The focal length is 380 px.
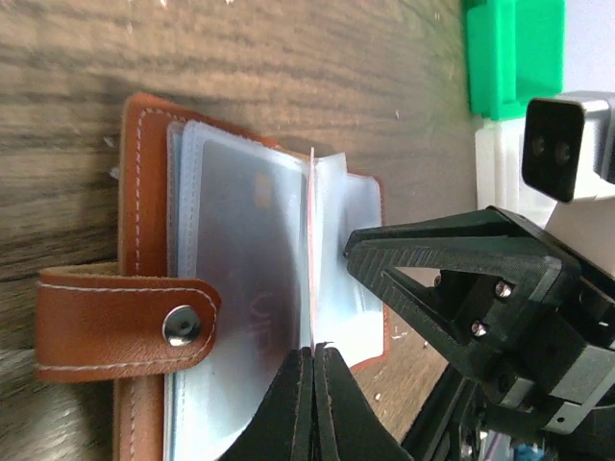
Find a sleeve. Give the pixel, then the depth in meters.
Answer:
(255, 202), 0.120 meters

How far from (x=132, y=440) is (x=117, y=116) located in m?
0.084

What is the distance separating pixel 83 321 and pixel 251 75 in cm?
9.9

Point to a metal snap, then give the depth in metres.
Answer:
[181, 325], 0.090 metres

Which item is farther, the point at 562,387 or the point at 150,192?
the point at 562,387

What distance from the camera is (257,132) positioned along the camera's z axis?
0.459ft

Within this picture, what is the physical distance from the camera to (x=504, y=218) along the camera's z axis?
0.184 meters

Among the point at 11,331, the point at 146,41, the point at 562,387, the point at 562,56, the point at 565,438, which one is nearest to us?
the point at 11,331

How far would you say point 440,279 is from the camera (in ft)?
0.635

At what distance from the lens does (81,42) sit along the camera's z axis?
3.53 inches

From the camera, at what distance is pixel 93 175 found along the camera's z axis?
9.3 centimetres

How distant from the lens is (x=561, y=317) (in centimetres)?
14.6

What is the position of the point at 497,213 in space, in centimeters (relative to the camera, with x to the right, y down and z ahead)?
(9.4, -1.0, 18.9)

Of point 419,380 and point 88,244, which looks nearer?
point 88,244

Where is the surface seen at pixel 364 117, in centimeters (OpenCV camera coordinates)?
(3.0, -6.5, 21.0)

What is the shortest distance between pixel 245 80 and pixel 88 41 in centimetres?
5.4

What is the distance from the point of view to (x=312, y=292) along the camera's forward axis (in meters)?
0.152

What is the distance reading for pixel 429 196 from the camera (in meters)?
0.301

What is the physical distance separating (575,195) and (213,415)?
15.8 centimetres
